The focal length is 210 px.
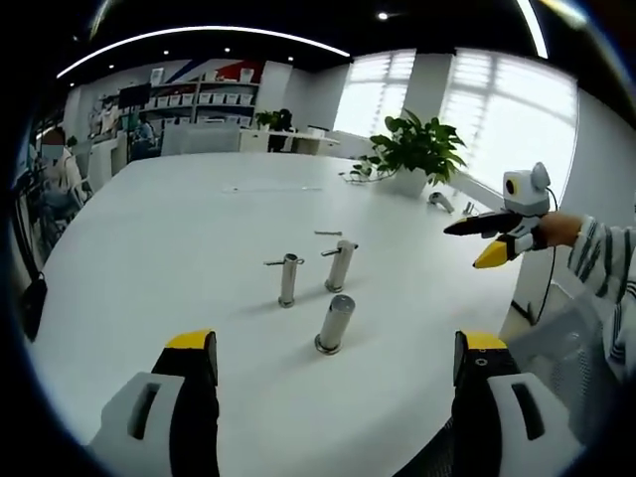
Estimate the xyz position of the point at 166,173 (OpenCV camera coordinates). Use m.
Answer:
(-0.550, -0.230, 0.513)

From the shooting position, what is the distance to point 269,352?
0.560ft

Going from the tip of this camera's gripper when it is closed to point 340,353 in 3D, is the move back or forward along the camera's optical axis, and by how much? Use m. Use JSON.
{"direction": "forward", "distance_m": 0.072}

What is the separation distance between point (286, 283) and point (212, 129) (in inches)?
41.48

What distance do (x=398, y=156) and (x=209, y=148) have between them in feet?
2.986

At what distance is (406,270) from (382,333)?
150 mm

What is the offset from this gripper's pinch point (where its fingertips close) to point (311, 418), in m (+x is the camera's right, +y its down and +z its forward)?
(-0.020, 0.082, 0.009)

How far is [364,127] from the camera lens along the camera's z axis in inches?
128.83

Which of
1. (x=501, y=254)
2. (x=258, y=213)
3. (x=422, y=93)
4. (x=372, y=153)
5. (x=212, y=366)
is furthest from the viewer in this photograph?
(x=372, y=153)

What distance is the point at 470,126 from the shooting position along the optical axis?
1.769 m

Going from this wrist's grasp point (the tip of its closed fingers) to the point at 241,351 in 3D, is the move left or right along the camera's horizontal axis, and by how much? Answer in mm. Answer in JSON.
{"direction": "left", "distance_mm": 86}

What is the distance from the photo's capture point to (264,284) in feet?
0.802

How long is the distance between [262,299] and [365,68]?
439.2 cm

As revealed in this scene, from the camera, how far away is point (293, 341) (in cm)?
18.8

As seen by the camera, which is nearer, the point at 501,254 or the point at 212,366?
the point at 212,366

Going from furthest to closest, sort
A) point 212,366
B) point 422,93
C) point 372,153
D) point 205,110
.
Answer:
point 205,110 > point 372,153 > point 422,93 > point 212,366

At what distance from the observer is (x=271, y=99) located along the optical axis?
409.2 cm

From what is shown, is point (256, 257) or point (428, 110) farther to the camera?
point (428, 110)

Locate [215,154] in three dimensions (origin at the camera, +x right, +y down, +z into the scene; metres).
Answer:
(-0.546, -0.413, 0.817)

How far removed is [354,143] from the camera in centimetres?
344.8

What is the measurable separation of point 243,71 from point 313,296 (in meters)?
5.401

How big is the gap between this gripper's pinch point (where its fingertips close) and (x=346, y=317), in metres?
0.047

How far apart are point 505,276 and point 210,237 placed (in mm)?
669

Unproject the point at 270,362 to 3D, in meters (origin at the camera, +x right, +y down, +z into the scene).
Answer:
(-0.055, 0.108, 0.163)

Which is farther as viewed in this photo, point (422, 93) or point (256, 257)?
point (422, 93)

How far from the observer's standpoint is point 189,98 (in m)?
3.031

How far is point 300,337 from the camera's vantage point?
0.637 feet
